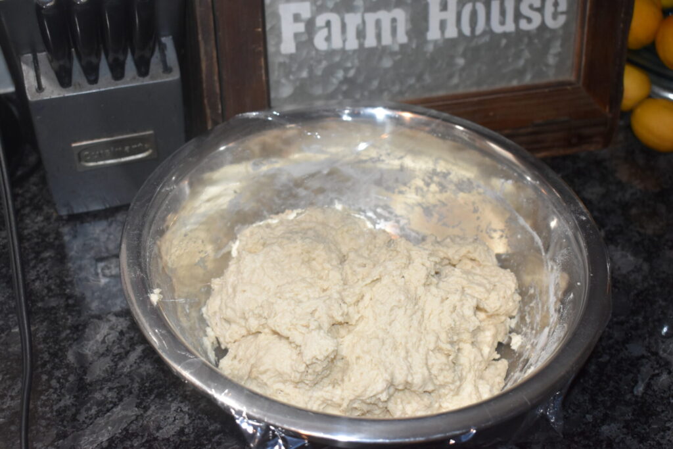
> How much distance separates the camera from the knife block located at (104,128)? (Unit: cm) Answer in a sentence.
From the viewpoint of this photo, the knife block located at (104,128) is 72.1 centimetres away.
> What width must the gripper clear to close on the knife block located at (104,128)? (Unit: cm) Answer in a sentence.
Measured across, the knife block located at (104,128) comes to 11.4 centimetres.
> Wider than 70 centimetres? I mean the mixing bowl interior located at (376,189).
No.
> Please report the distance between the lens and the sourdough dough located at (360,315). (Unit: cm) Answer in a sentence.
The sourdough dough located at (360,315) appears at a camera distance of 65.7 centimetres.
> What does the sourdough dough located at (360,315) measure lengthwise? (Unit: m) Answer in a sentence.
Taking its longest dimension, the sourdough dough located at (360,315) measures about 0.189 metres.
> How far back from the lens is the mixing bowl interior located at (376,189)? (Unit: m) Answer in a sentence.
Seen from the camera, the mixing bowl interior located at (376,189) lies at a depth of 0.754 metres.
